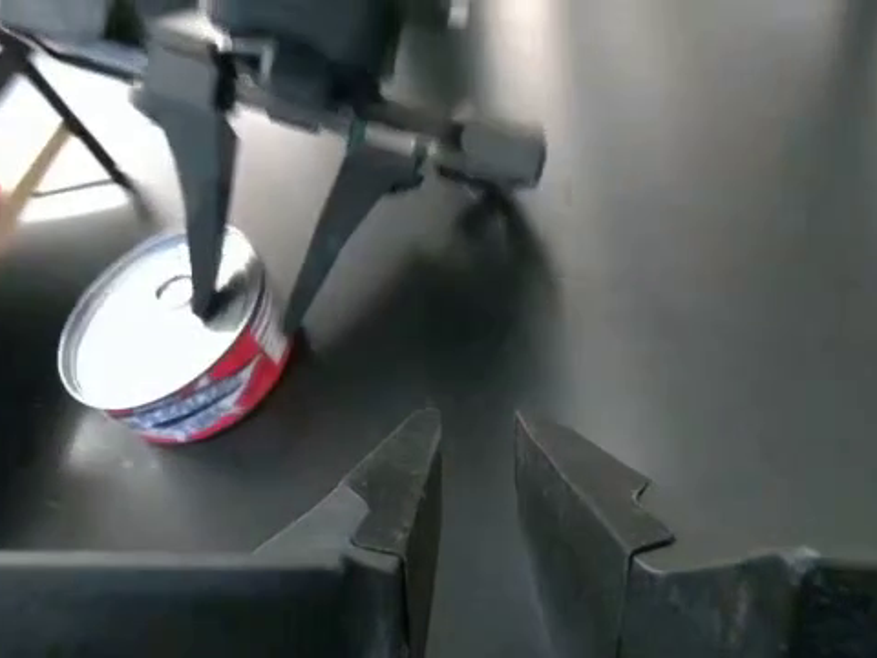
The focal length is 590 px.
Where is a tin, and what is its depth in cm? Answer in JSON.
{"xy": [172, 371], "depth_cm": 20.5}
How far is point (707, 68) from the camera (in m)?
0.27
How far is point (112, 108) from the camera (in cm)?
41.1
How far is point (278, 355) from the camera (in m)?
0.23
